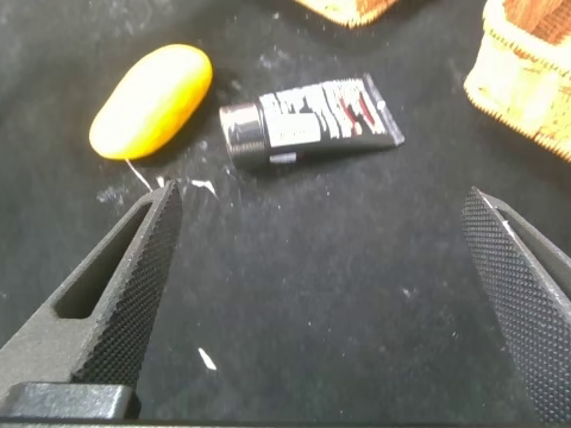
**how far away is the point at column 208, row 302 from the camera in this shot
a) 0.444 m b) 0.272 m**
b

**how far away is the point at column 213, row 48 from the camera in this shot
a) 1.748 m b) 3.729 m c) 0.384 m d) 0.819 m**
c

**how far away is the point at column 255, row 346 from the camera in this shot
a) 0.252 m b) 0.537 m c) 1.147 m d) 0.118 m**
a

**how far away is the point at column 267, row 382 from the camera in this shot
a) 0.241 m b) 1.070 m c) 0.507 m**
a

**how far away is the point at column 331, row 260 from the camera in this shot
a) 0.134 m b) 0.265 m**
b

